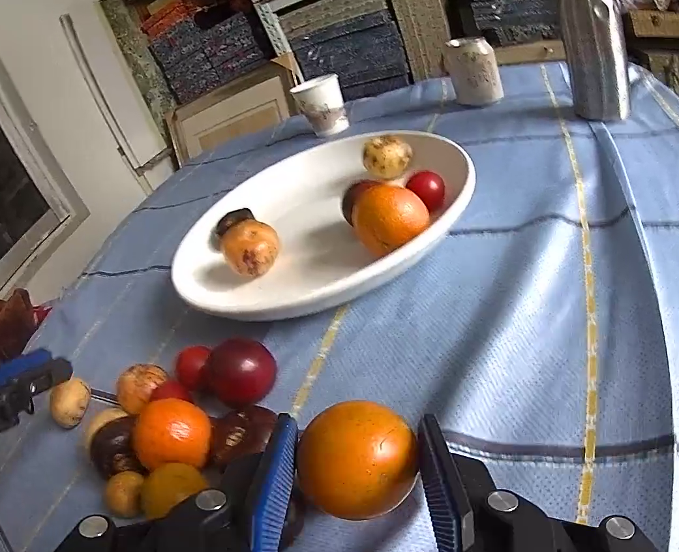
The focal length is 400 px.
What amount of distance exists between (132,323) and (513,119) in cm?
46.5

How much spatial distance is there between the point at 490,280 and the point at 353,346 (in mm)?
90

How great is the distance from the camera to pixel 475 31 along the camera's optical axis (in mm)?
1146

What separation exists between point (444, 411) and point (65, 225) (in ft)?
5.201

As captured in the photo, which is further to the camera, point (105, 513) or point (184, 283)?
point (184, 283)

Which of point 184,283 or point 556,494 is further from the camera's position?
point 184,283

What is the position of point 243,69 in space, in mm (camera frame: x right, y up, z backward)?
(-397, 859, -1473)

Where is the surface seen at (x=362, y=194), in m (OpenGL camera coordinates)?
(0.015, 0.053, -0.256)

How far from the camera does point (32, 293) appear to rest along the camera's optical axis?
3.610 ft

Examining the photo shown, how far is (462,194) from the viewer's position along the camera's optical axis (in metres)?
0.246

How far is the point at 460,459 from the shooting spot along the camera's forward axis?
0.286ft

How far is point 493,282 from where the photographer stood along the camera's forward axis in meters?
0.226

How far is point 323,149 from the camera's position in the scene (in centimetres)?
41.6

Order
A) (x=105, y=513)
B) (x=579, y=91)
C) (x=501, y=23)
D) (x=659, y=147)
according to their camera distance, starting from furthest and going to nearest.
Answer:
1. (x=501, y=23)
2. (x=579, y=91)
3. (x=659, y=147)
4. (x=105, y=513)

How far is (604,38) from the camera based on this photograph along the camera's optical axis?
0.289 metres

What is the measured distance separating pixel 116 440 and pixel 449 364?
0.189m

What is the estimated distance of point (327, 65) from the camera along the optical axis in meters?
1.340

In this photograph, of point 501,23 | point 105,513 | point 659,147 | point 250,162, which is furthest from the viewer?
point 501,23

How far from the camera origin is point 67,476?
0.734 ft

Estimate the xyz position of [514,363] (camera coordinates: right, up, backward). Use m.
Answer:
(0.083, -0.040, -0.175)

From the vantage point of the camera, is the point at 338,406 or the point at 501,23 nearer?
the point at 338,406

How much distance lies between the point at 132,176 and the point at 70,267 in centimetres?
46.9

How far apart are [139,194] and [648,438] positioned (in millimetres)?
1766
